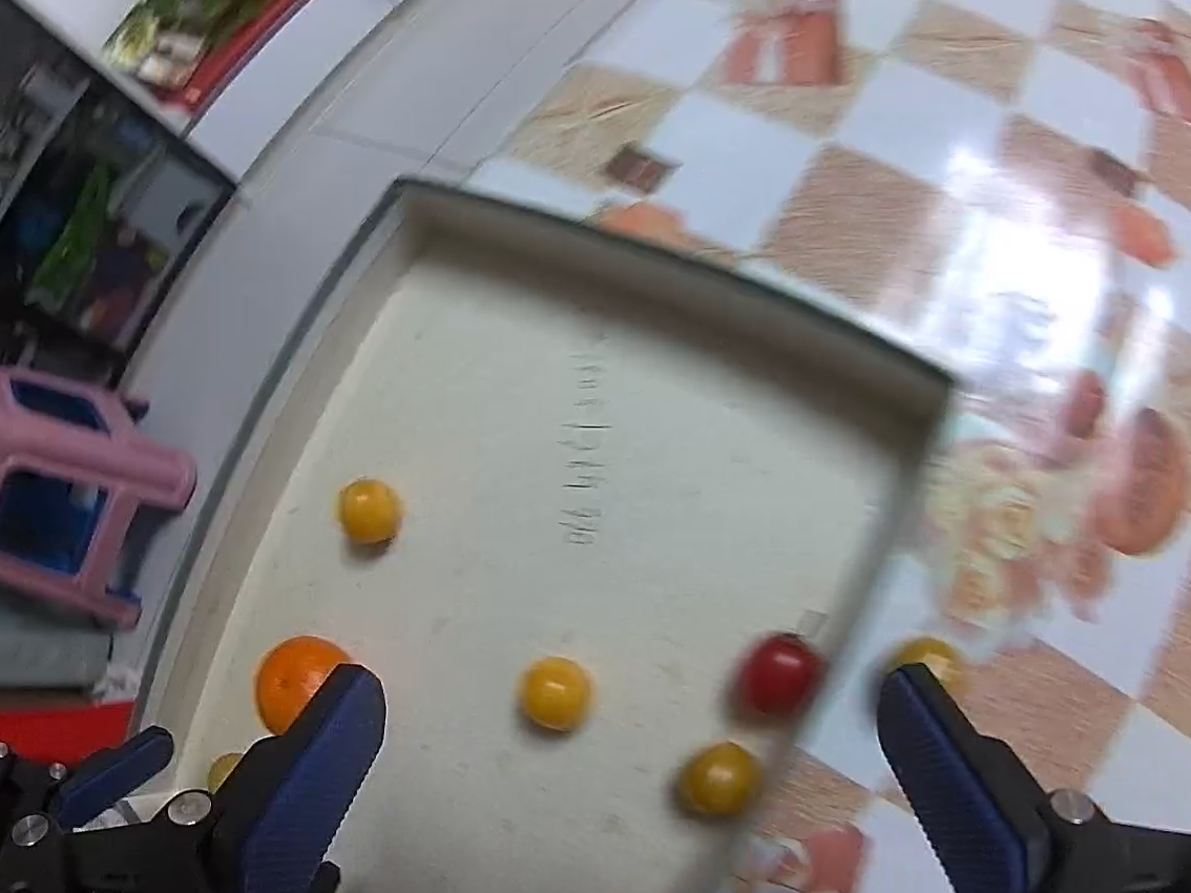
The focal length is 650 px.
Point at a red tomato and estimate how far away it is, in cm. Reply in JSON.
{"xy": [781, 670], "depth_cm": 16.6}
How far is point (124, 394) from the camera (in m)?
1.091
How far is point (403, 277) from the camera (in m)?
0.242
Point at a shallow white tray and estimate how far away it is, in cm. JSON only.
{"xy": [642, 462], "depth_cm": 20.3}
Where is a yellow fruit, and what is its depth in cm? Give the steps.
Location: (554, 694)
Opposite edges: (518, 687), (590, 699)
Apparent size = sqrt((590 - 518)^2 + (699 - 687)^2) = 73 px
Real size: about 2.1 cm
Depth = focal length * real size / apparent size = 650 * 2.1 / 73 = 18.7 cm
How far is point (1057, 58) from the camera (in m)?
0.204
